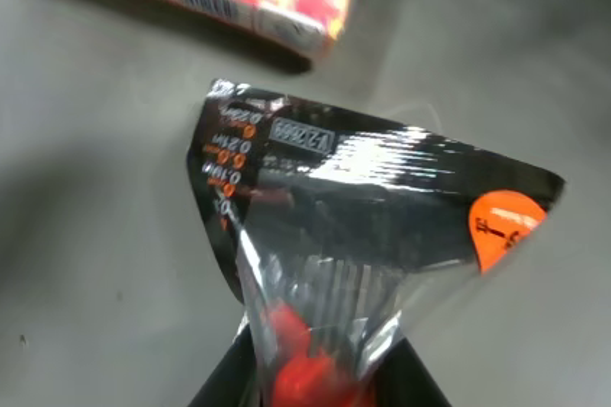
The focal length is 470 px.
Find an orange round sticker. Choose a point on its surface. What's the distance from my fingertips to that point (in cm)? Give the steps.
Where the fingertips would meet: pixel (318, 345), depth ≈ 9.5 cm
Orange round sticker: pixel (506, 214), depth ≈ 11.8 cm
Ahead = object depth - fingertip depth = 11.8 - 9.5 = 2.3 cm
Right of the fingertips ≈ 4.7 cm
Down from the fingertips ≈ -2.5 cm
Total distance = √(ahead² + right² + down²) = √(2.3² + 4.7² + (-2.5)²) = 5.8 cm
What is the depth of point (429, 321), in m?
0.120
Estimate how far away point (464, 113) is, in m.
0.117
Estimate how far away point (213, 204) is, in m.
0.104
